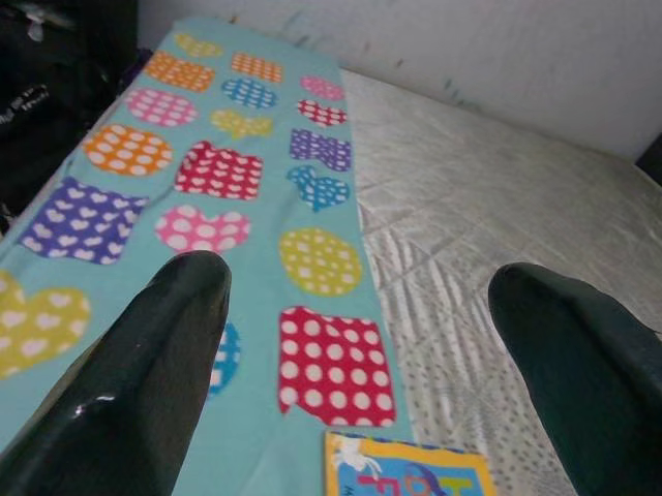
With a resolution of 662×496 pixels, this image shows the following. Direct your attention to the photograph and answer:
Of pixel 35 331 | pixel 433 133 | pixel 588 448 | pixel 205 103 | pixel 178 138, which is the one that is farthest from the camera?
pixel 433 133

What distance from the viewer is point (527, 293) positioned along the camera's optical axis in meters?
0.088

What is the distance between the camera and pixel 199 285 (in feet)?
0.272

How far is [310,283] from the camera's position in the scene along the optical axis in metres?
0.589

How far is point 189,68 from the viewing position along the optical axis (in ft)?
3.149

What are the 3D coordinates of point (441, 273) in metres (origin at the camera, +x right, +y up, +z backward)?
(0.181, -0.044, -0.718)

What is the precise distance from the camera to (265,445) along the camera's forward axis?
15.91 inches

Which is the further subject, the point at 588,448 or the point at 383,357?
the point at 383,357

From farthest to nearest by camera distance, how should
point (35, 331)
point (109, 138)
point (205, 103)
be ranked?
point (205, 103) → point (109, 138) → point (35, 331)

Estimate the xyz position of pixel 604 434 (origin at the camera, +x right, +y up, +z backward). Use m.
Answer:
(0.042, -0.029, -0.065)

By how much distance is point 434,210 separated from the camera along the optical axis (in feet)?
2.868

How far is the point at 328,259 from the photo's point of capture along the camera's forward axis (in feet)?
2.097

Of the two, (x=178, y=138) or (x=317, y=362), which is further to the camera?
(x=178, y=138)

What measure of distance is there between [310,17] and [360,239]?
921mm

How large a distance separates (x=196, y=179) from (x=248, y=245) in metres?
0.167

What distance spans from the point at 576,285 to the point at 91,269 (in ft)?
1.732

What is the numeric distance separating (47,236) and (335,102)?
801 mm

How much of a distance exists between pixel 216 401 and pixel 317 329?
0.155m

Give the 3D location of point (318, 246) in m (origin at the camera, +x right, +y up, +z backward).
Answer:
(-0.027, 0.002, -0.655)

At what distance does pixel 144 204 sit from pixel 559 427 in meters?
0.618

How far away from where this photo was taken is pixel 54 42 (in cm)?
96.3

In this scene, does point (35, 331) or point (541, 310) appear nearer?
point (541, 310)

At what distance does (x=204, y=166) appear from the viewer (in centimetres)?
71.1
